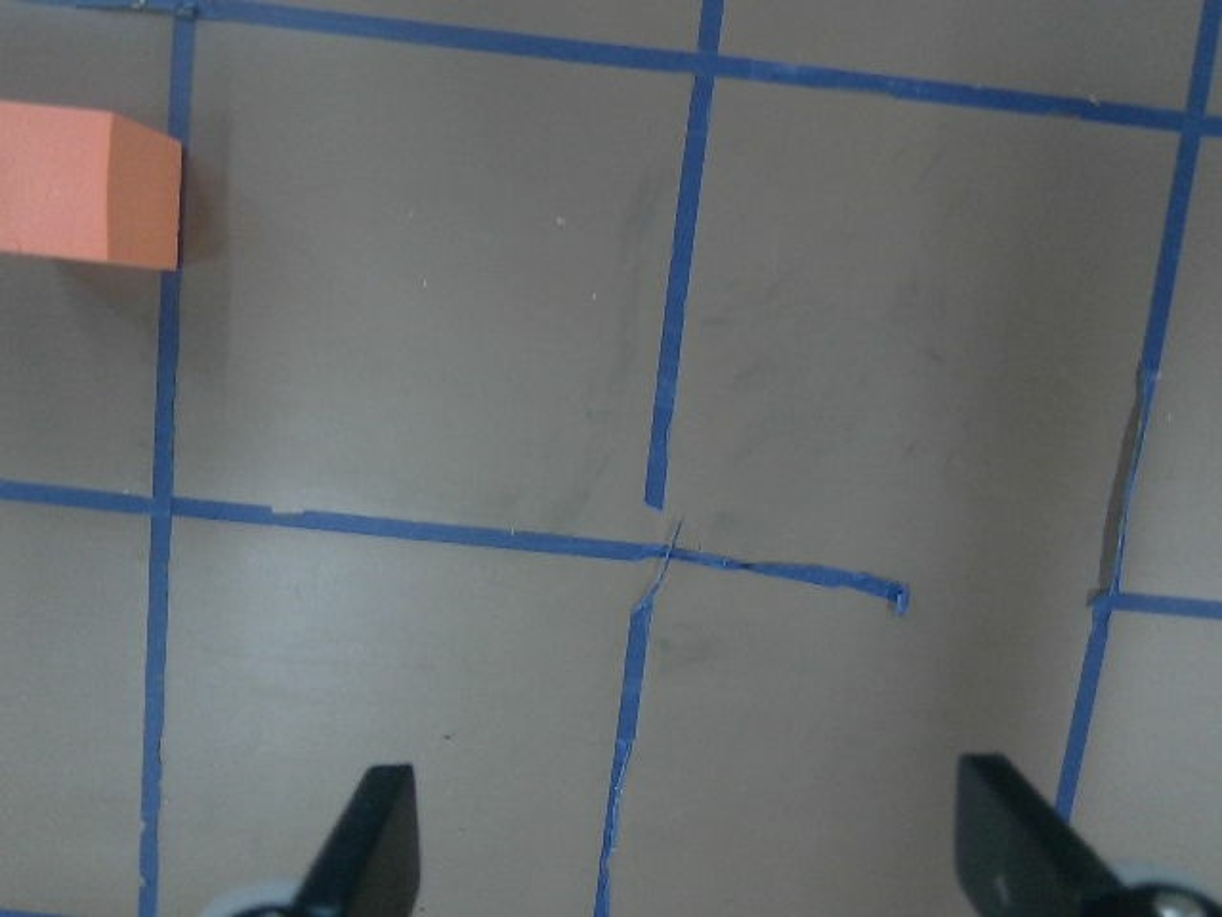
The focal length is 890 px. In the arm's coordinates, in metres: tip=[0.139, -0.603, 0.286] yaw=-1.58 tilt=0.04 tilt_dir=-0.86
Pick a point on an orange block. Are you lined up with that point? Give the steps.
Orange block: pixel (90, 180)
Spot straight below the gripper: (628, 530)
Error right in the picture ≈ -0.219 m
Error up in the picture ≈ 0.161 m
Picture right, in the arm's axes = (cos(yaw), sin(yaw)) = (cos(-1.58), sin(-1.58)) = (-0.009, -1.000)
Picture up, in the arm's axes = (-sin(yaw), cos(yaw)) = (1.000, -0.009)
Move = error right × picture right + error up × picture up = -0.219 × (-0.009, -1.000) + 0.161 × (1.000, -0.009) = (0.163, 0.218) m
Goal = tip + move = (0.139, -0.603) + (0.163, 0.218) = (0.302, -0.385) m
Distance to move = √(0.163² + 0.218²) = 0.272 m
Lined up (within 0.02 m)? 0.272 ≥ 0.02, so no
